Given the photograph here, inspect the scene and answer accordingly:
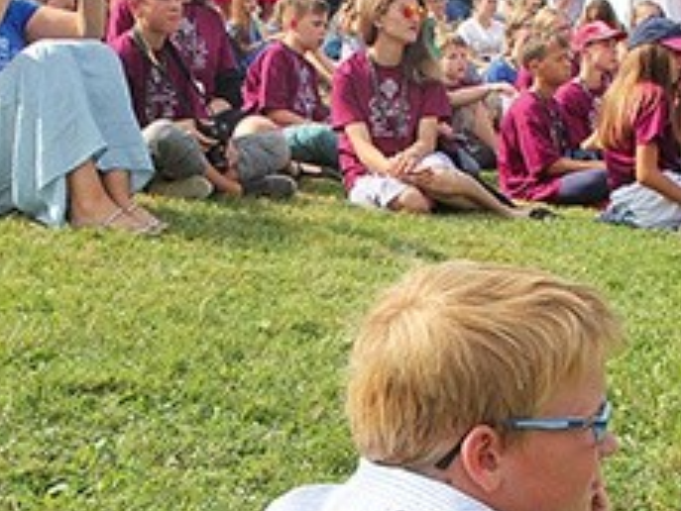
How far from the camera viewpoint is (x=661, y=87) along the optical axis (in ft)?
29.8

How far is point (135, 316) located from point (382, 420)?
3102 millimetres

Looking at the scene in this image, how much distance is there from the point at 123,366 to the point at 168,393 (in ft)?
0.81

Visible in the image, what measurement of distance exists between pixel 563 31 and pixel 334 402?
6.94 m

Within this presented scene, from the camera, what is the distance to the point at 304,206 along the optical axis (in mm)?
8509

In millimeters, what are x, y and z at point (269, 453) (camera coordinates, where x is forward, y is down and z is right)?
(4354, 549, -198)

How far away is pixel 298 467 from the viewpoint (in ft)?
13.9

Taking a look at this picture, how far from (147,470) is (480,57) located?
12.9 m

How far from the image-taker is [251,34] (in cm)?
1450

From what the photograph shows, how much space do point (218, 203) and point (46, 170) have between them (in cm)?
151

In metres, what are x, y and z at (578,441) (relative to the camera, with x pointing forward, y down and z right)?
(2.48, 0.29, 0.37)

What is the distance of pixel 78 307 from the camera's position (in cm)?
556

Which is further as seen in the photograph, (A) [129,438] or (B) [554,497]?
(A) [129,438]

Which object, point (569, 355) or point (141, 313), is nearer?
point (569, 355)

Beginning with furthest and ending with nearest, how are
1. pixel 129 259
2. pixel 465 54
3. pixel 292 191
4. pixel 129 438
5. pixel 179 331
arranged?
pixel 465 54 → pixel 292 191 → pixel 129 259 → pixel 179 331 → pixel 129 438

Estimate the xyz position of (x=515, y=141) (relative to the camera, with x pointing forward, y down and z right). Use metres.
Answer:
(10.36, -0.74, 1.14)

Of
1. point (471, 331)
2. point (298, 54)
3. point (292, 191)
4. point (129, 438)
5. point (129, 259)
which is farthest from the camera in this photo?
point (298, 54)

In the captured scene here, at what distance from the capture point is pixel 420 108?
970cm

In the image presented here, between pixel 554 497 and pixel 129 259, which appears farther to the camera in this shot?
pixel 129 259

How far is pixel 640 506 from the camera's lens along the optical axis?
3953mm

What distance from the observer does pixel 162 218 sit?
735cm

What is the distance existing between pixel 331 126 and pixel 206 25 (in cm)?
102

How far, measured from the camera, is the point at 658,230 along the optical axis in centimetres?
859
